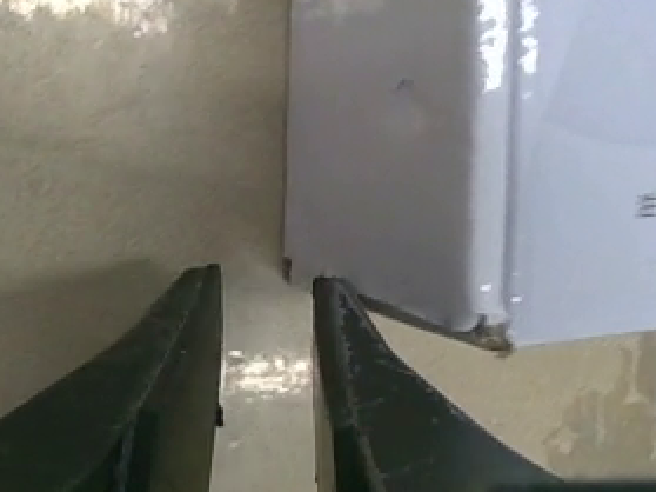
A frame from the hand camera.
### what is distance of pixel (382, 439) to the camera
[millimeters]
88mm.

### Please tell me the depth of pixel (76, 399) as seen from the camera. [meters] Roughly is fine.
0.10m.

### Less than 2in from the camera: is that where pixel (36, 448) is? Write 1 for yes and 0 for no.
0

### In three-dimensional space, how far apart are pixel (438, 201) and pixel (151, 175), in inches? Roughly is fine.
2in.

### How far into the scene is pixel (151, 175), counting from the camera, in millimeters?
159mm.

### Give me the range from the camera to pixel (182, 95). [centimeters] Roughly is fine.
16cm.

